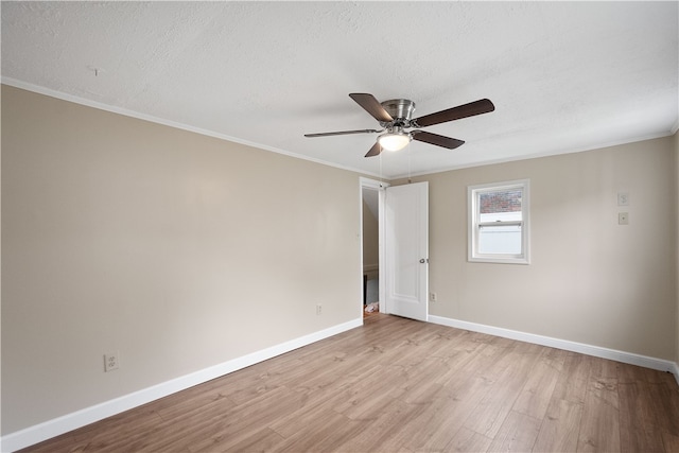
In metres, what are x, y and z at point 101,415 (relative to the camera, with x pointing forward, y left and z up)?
(2.21, 1.75, -1.38)

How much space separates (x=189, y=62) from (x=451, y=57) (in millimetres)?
1474

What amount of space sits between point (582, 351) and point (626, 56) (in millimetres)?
3134

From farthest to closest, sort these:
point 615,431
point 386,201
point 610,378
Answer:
point 386,201, point 610,378, point 615,431

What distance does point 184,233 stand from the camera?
8.80ft

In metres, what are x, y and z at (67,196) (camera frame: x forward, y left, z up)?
(2.12, 1.91, 0.21)

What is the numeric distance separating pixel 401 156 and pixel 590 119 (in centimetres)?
182

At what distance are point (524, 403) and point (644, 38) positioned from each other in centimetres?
254

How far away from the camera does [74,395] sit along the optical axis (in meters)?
2.12

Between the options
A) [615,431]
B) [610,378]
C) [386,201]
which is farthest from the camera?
[386,201]

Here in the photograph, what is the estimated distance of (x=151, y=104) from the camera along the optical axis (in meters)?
2.28

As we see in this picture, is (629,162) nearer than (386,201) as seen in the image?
Yes

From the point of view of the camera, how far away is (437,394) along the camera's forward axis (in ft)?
8.46

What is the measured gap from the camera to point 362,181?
4.62 m

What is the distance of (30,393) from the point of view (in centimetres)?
195

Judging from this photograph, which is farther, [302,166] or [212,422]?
[302,166]

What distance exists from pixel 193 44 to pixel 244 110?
0.83 meters

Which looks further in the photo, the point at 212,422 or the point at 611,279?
the point at 611,279

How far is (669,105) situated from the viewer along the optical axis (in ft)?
7.54

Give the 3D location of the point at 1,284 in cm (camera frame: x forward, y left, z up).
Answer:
(188, 210, -36)

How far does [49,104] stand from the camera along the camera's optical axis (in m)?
2.06

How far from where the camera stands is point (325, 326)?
3988 mm

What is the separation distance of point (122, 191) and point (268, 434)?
211 centimetres
